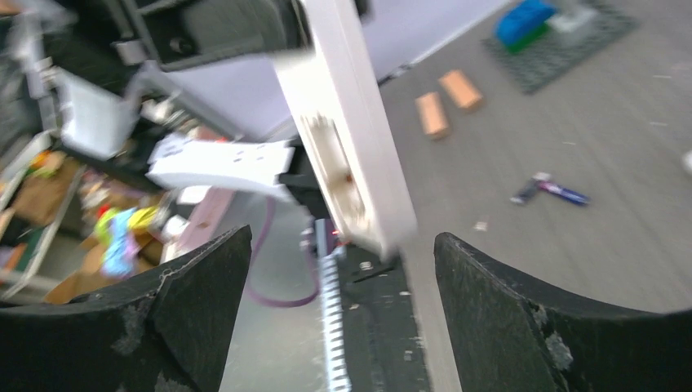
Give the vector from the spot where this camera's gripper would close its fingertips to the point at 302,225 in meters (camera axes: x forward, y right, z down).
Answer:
(0.425, -0.071, 0.029)

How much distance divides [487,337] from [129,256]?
273.0 cm

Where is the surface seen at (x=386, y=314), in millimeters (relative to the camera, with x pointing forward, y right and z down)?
(413, 45, 137)

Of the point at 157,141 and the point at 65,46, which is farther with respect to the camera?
the point at 157,141

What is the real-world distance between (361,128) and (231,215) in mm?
649

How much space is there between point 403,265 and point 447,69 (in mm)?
306

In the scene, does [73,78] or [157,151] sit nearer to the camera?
[73,78]

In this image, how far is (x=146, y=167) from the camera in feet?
1.481

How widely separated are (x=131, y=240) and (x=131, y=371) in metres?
2.742

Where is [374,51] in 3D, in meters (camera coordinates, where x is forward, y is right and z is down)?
(0.650, 0.048, -0.268)

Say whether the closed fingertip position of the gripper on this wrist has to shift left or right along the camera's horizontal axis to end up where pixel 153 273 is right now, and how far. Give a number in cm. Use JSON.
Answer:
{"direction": "left", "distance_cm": 4.9}

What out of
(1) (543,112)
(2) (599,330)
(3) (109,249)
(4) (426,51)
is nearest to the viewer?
(2) (599,330)

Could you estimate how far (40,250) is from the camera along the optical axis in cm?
302.0

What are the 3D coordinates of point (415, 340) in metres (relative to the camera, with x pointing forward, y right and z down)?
(0.380, 0.073, 0.154)

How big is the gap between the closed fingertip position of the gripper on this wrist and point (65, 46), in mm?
247

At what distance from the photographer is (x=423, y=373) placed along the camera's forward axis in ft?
1.182

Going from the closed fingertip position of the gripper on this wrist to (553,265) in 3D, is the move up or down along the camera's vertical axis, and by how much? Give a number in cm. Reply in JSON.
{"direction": "down", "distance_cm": 4.8}

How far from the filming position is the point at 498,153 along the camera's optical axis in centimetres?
42.0

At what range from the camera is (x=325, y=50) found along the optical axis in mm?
112

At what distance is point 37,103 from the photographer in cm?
50.7

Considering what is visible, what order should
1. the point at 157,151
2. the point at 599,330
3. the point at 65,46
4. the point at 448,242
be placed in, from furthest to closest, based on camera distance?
the point at 157,151 → the point at 65,46 → the point at 448,242 → the point at 599,330

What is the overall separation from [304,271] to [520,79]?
389mm

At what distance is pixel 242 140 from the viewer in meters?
0.733

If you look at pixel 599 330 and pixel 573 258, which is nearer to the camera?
pixel 599 330

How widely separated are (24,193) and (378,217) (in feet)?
13.431

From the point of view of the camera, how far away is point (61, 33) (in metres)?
0.234

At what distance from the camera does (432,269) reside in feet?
1.332
